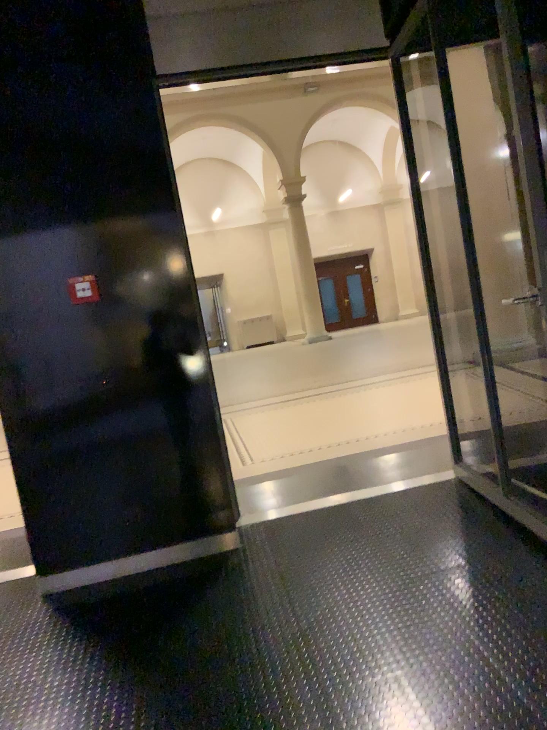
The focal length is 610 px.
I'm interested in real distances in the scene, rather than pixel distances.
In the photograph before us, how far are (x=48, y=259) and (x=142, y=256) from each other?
45 cm

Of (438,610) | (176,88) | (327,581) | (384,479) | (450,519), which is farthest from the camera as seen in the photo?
(384,479)

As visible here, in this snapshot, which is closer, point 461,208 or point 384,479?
point 461,208

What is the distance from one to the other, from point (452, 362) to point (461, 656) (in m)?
1.93

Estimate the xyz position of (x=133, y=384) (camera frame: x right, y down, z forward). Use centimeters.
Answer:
(-70, 14, 306)

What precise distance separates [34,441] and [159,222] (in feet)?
4.14

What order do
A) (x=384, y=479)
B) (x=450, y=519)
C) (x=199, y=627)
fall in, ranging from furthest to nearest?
(x=384, y=479) > (x=450, y=519) > (x=199, y=627)

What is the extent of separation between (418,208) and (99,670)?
2.85m

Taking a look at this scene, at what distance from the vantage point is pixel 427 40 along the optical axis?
9.43 feet

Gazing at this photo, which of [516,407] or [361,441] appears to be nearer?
[516,407]

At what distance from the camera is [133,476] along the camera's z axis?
3.12 metres

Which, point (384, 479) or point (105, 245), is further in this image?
point (384, 479)

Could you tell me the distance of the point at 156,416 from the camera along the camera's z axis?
3.07 metres

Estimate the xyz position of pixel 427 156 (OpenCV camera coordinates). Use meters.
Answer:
(1.21, -1.55, 4.72)

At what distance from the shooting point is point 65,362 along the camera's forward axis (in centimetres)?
299

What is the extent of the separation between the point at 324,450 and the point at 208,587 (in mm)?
2089

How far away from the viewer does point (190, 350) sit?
3111 mm

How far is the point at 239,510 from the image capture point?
369 cm

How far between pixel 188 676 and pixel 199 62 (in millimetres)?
2985

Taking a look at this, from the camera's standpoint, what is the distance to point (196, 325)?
317 cm

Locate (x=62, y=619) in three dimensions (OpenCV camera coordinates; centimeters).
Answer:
(-95, 119, 276)

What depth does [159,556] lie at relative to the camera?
3090 mm

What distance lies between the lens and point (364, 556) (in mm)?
2859
